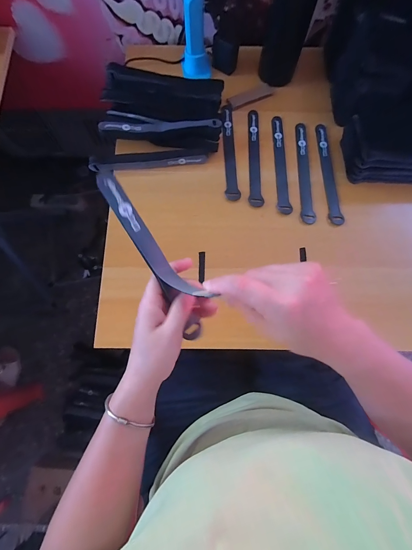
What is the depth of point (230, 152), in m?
0.46
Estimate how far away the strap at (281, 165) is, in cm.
45.4
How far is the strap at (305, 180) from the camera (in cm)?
44.8
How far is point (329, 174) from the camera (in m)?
0.45
